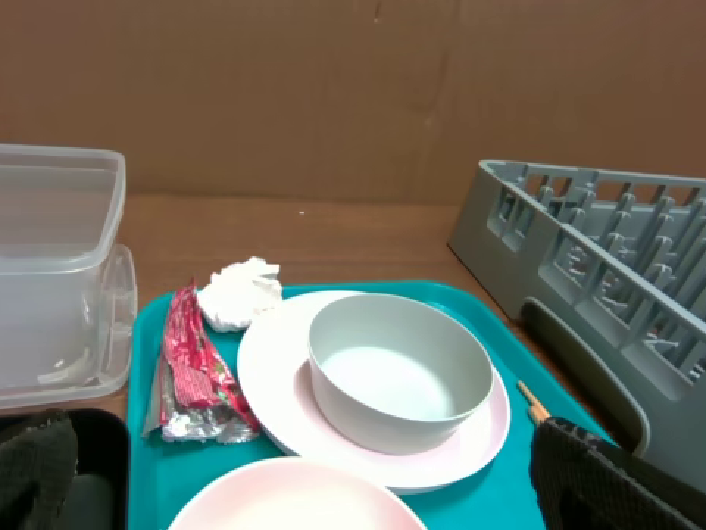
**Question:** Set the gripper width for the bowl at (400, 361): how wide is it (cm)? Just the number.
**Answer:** 11.6

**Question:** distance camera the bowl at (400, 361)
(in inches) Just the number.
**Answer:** 14.3

